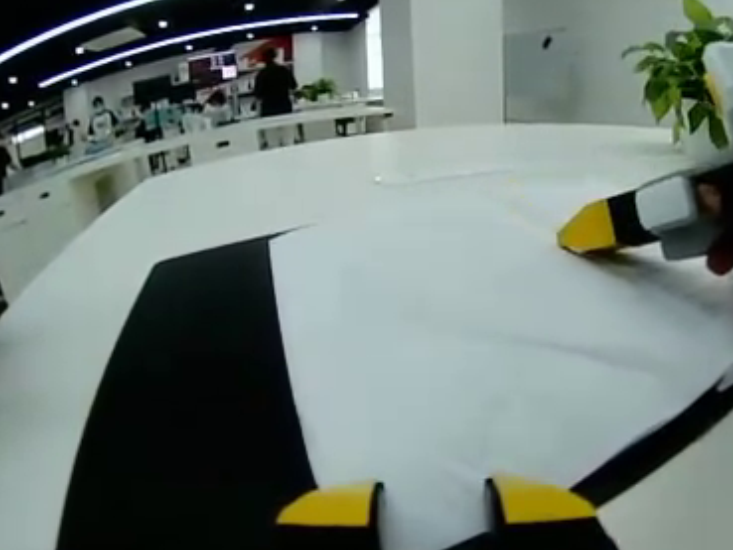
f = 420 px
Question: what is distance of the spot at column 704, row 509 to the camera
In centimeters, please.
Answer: 8.4 cm

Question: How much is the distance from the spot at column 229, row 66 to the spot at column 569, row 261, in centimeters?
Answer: 520.1 cm

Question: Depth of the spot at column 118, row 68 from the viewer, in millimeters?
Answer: 5336 mm

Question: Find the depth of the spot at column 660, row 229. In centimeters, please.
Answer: 16.9 cm

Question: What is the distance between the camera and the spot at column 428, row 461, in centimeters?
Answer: 12.7 cm

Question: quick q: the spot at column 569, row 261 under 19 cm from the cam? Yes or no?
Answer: no

